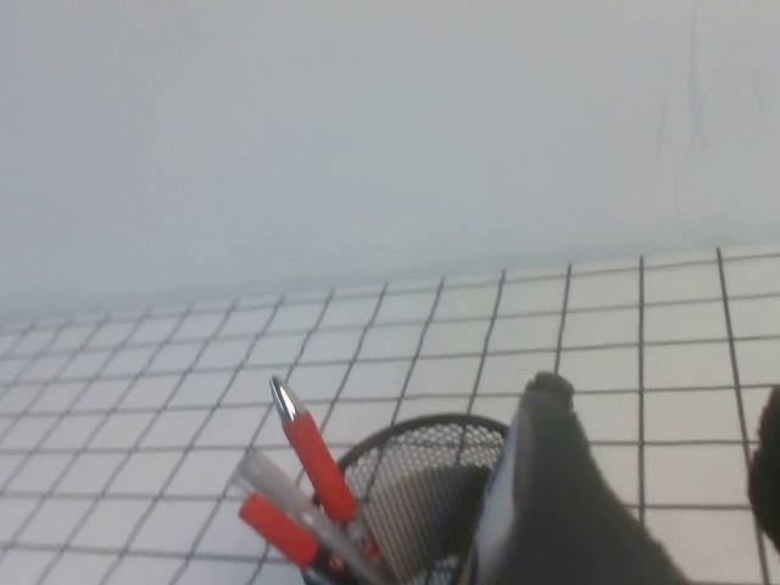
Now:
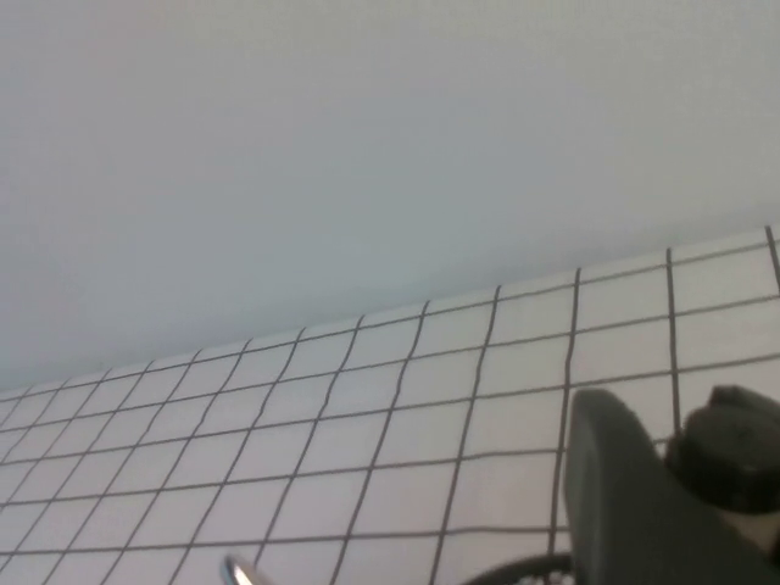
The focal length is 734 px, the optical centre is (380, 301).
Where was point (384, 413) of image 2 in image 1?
[347, 364]
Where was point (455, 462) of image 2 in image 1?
[398, 400]
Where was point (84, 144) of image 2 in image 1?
[125, 127]
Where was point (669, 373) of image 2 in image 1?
[555, 350]
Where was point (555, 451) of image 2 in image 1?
[469, 396]
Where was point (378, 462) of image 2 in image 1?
[341, 398]
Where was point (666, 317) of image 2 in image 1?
[559, 313]
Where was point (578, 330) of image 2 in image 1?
[497, 316]
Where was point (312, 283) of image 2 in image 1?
[296, 260]
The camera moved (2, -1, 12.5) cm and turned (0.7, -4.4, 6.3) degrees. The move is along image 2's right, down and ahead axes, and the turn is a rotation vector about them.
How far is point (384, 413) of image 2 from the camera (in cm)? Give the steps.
Same point in image 1: (347, 364)
Lens distortion: small
Without the rotation = (347, 364) rotated by (-0.7, 4.4, -6.3) degrees = (411, 373)
Parallax in y = 373 - 413 = -40 px
Pixels from centre = 373 - 301 = 72 px
Depth = (focal length × move down - pixels from centre × move ahead) / parallax = (734 × (-1) - 72 × 12.5) / (-40) = (-734 - 900) / (-40) = -1634 / (-40) = 40.9 cm
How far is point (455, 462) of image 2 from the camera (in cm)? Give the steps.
Same point in image 1: (398, 400)
Lens distortion: small
Without the rotation = (398, 400) rotated by (-0.7, 4.4, -6.3) degrees = (466, 404)
Parallax in y = 404 - 462 = -58 px
Pixels from centre = 404 - 301 = 103 px
Depth = (focal length × move down - pixels from centre × move ahead) / parallax = (734 × (-1) - 103 × 12.5) / (-58) = (-734 - 1287.5) / (-58) = -2021.5 / (-58) = 34.9 cm
